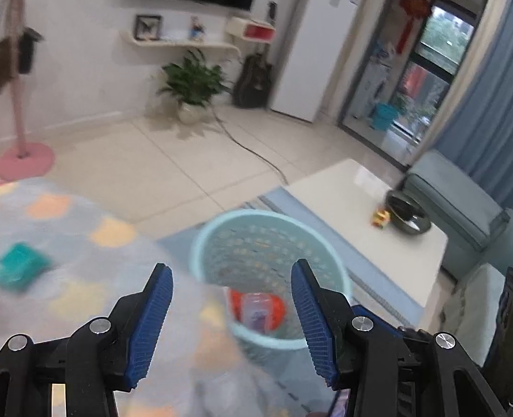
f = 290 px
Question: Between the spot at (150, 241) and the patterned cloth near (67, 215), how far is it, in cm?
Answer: 10.6cm

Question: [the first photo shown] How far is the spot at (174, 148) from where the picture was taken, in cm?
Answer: 176.1cm

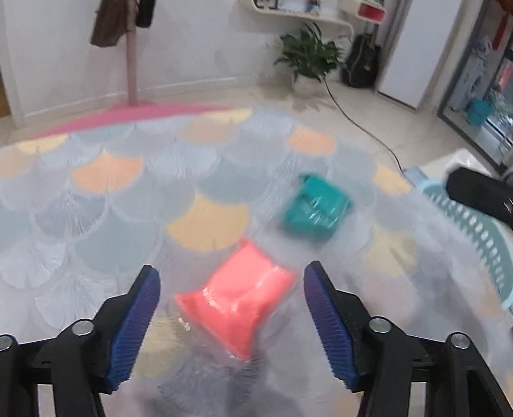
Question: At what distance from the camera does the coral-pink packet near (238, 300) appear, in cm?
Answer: 15.3cm

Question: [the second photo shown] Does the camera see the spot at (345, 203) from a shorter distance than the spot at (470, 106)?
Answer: yes

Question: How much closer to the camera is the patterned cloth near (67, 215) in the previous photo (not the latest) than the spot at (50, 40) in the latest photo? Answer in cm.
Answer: 71.9cm

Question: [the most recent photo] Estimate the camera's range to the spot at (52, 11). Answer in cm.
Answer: 90.3cm

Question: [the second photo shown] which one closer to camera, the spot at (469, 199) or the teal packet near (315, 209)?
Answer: the spot at (469, 199)

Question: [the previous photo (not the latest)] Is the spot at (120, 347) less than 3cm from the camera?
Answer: no

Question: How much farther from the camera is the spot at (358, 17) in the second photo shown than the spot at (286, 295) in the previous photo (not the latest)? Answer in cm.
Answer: 132.1cm

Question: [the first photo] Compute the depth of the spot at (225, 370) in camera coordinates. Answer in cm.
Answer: 23.4cm

